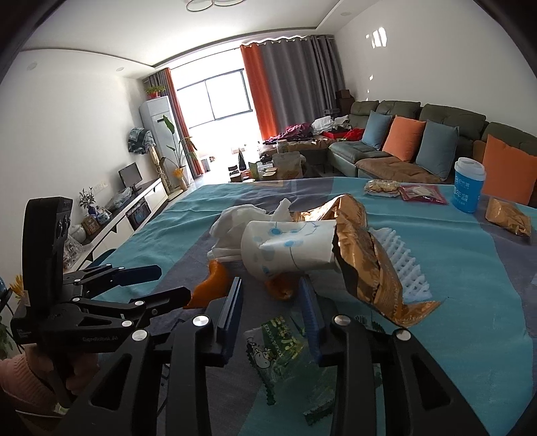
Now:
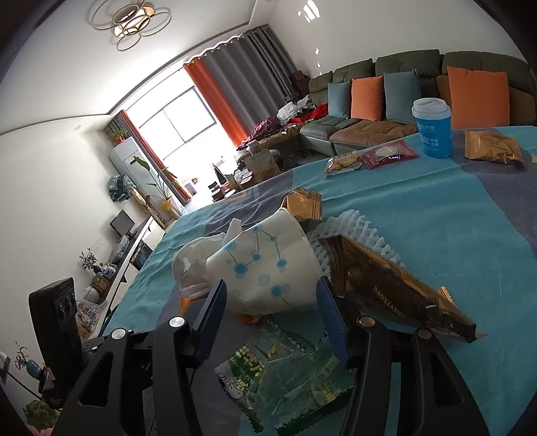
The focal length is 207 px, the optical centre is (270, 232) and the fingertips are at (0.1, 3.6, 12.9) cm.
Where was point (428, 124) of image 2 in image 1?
[464, 181]
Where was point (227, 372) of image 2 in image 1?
[257, 339]
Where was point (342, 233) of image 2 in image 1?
[381, 244]
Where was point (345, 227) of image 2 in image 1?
[384, 240]
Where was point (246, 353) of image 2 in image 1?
[282, 323]
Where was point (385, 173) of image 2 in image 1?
[418, 209]
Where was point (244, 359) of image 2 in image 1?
[278, 329]
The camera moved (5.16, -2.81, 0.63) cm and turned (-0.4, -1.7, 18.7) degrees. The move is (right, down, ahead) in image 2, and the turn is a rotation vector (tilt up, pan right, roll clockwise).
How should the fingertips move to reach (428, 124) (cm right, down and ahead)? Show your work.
In image 1: (464, 181)
Lens distortion: too large to triangulate
Depth ≈ 17.7 cm
Right of the camera ≈ 19.9 cm
Down from the camera ≈ -13.6 cm
From the fingertips = (right, down, depth) - fingertips = (19.9, -13.6, 17.7) - (0.1, 3.6, 12.9) = (19.8, -17.2, 4.8) cm
Between the fingers? no
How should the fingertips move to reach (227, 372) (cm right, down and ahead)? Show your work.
In image 1: (257, 339)
Lens distortion: too large to triangulate
Depth ≈ 11.4 cm
Right of the camera ≈ -2.9 cm
Down from the camera ≈ 9.5 cm
From the fingertips = (right, down, depth) - fingertips = (-2.9, 9.5, 11.4) - (0.1, 3.6, 12.9) = (-3.0, 5.9, -1.5) cm
Between the fingers? no
